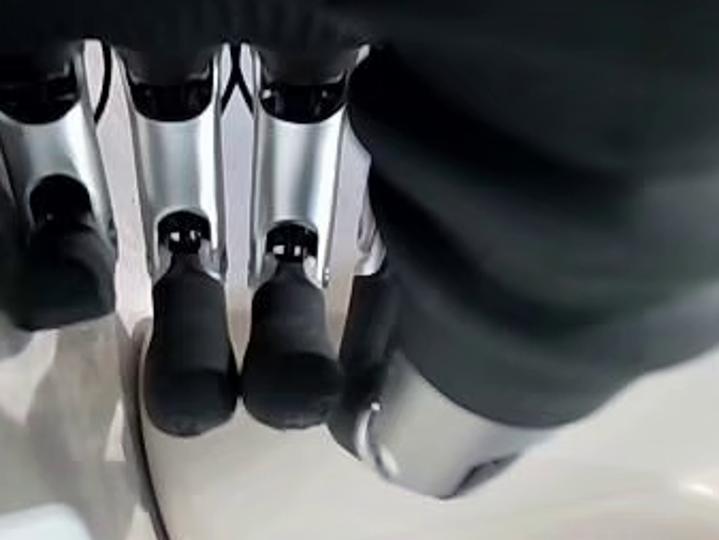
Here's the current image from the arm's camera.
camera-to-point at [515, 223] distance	64 mm
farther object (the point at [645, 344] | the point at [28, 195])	the point at [28, 195]
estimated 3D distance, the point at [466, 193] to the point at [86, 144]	80 mm
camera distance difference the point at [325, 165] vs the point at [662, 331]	61 mm
